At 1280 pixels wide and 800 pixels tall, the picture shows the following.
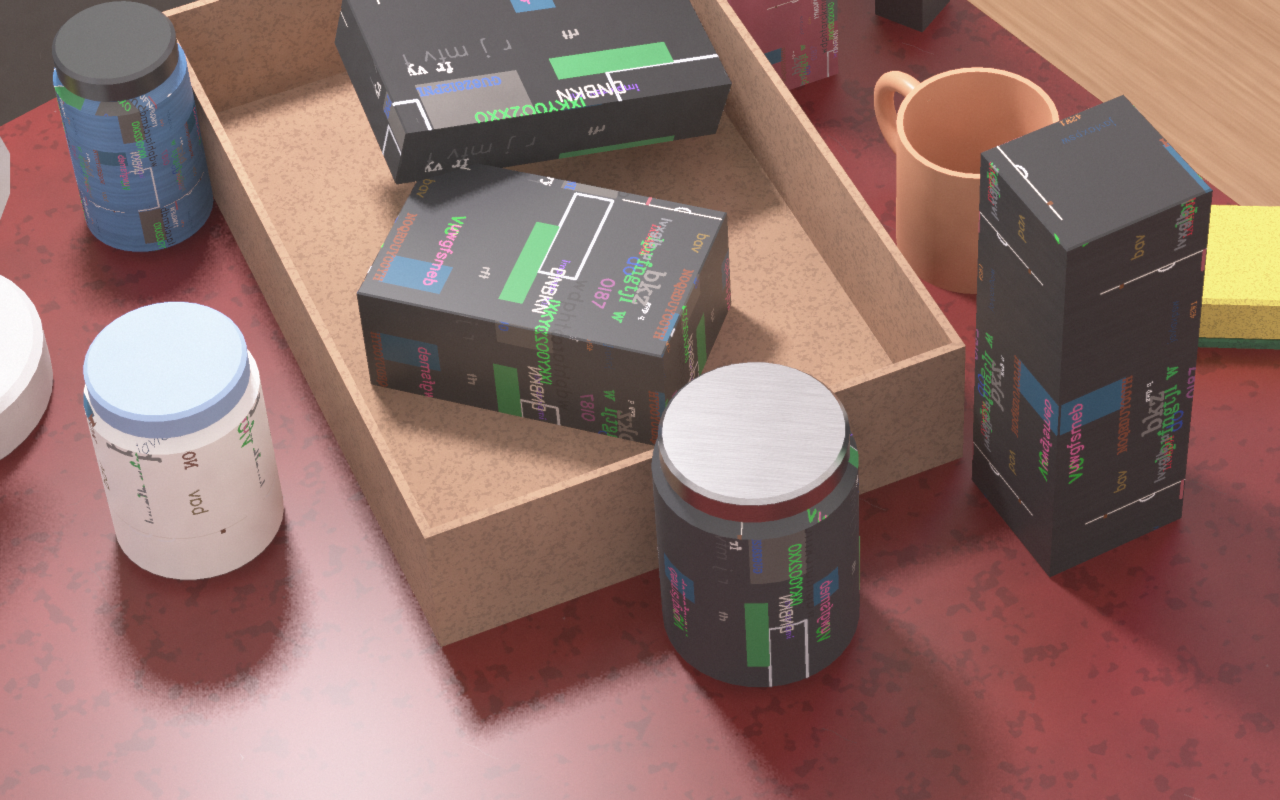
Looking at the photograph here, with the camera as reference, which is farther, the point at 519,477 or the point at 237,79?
the point at 237,79

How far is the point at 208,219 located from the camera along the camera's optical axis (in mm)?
1760

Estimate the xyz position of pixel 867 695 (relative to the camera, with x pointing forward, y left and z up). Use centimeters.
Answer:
(153.7, -10.0, -12.9)

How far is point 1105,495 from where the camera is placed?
1553mm

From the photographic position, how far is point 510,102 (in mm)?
1668

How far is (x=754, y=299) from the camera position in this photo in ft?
5.573

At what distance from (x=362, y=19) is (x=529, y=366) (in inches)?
7.66

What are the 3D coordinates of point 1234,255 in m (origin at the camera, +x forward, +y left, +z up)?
(1.661, -0.281, 0.068)

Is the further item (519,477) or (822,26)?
(822,26)

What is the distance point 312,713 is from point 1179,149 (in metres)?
1.331

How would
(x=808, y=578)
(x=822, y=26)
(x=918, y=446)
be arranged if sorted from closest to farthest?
(x=808, y=578), (x=918, y=446), (x=822, y=26)

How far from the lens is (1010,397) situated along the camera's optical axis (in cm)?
153.6

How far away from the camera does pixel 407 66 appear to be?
1669 millimetres

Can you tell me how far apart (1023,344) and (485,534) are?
0.809 ft

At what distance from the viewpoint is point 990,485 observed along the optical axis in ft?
5.242

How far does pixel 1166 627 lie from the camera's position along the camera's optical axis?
1554mm

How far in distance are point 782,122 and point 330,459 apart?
0.275 m
